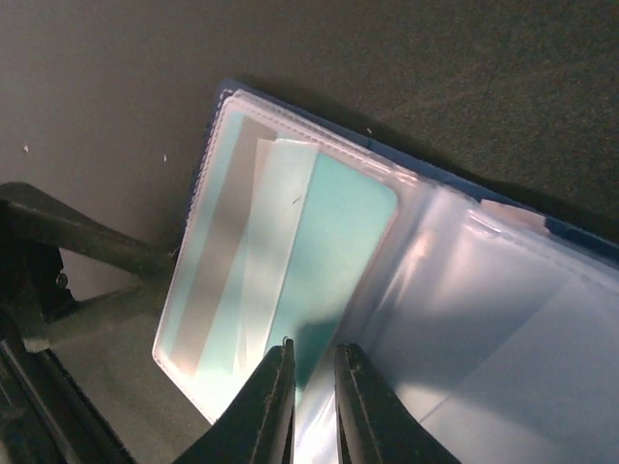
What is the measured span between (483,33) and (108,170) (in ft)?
0.538

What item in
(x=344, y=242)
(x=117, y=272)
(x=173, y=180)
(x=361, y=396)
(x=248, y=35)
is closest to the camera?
(x=361, y=396)

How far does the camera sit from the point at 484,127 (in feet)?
0.260

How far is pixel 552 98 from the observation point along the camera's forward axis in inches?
2.83

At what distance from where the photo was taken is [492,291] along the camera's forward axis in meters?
0.075

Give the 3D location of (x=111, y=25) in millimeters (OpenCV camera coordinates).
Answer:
(-90, -94, 170)

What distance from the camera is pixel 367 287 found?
8.6 centimetres

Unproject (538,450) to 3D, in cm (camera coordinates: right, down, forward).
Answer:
(4.5, 4.3, 7.4)

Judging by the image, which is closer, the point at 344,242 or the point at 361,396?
the point at 361,396

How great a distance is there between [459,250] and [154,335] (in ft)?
0.434

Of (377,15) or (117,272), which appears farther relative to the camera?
(117,272)

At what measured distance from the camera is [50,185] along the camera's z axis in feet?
0.722

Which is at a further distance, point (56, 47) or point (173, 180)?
point (56, 47)

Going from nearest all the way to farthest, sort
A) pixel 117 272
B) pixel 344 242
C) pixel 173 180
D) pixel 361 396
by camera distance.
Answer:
pixel 361 396 → pixel 344 242 → pixel 173 180 → pixel 117 272

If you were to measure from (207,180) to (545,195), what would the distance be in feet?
0.292

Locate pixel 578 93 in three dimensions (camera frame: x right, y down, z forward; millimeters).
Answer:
(49, -25, 70)

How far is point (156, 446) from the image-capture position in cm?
16.1

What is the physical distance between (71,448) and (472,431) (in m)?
0.231

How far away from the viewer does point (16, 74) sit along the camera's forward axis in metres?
0.249

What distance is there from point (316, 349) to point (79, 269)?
0.166 meters

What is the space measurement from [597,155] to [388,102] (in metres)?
0.044

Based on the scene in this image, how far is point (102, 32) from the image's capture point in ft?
0.576

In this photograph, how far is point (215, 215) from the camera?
0.114 m
